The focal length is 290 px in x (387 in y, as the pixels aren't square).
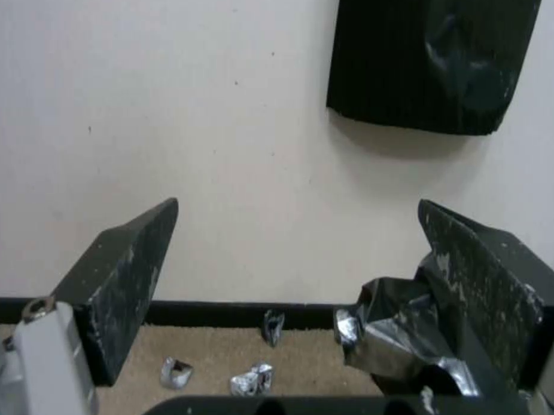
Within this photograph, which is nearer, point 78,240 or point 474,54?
point 474,54

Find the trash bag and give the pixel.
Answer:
[395,344]

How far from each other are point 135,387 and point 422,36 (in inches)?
27.39

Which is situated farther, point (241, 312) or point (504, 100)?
point (241, 312)

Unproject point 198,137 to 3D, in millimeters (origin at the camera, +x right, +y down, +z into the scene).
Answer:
(-142, -95, 528)

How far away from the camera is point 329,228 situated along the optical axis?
616mm

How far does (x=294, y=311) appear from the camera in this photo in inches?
27.33

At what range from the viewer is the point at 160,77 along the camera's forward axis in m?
0.488

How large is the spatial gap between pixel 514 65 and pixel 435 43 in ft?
0.467

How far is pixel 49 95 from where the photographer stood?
0.489 m

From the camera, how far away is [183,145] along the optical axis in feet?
1.744

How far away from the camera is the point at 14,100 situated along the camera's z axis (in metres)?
0.489

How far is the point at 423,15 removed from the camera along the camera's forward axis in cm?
42.7

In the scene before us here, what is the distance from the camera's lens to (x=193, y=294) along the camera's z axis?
66.3cm

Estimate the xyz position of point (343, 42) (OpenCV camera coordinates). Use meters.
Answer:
(0.105, -0.197, 0.464)

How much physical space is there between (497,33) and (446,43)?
0.261ft

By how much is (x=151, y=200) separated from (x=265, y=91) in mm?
274

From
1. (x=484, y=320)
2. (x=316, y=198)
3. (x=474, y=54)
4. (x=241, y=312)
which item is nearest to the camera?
(x=484, y=320)
